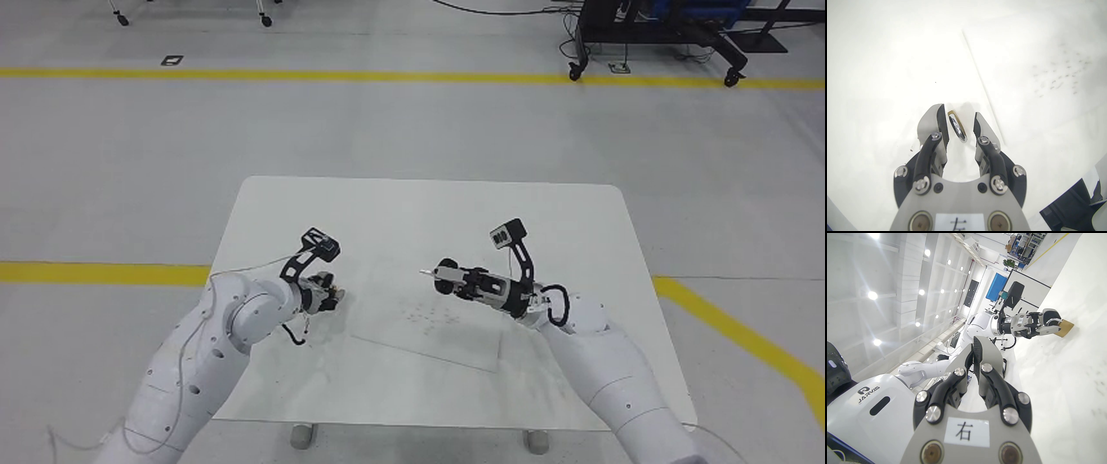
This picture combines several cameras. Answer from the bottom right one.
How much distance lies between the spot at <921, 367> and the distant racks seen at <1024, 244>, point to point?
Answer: 5.95 meters.
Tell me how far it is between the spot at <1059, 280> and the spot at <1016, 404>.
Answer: 0.57 meters.
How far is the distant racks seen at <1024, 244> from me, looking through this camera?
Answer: 4.04 meters.
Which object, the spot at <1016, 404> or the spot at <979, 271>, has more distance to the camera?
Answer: The spot at <979, 271>.
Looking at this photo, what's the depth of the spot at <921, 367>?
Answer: 0.53 meters.
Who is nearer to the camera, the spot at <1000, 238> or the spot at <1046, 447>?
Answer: The spot at <1046, 447>.
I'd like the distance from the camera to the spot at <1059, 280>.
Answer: 0.41 meters.
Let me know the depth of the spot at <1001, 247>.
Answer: 4.35 meters.
